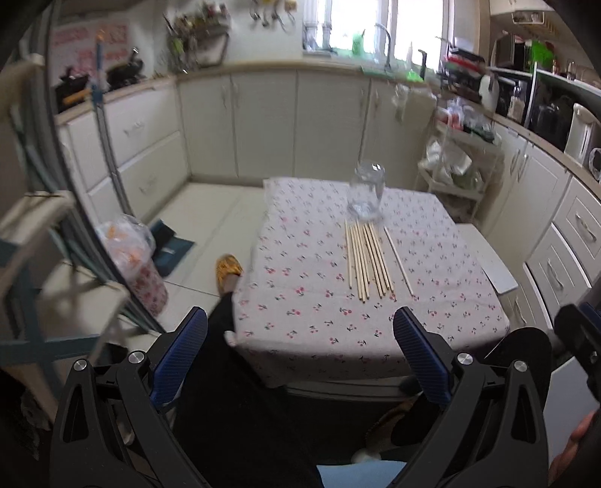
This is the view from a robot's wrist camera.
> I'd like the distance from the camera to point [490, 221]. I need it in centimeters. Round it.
93 cm
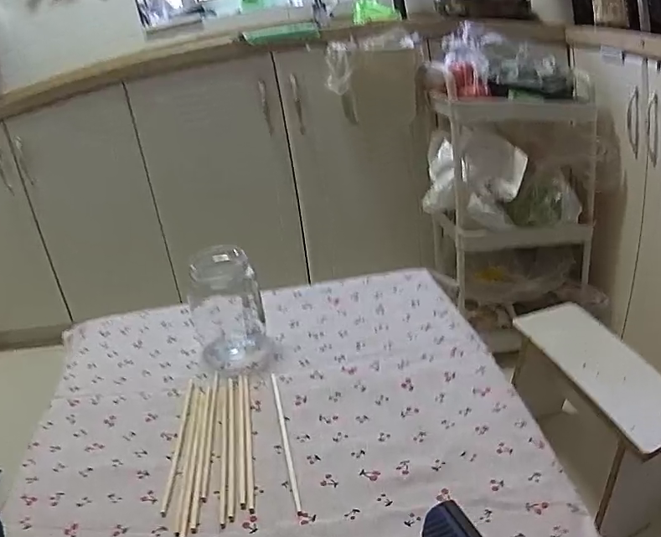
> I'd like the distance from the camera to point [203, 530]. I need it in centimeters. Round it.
36 cm
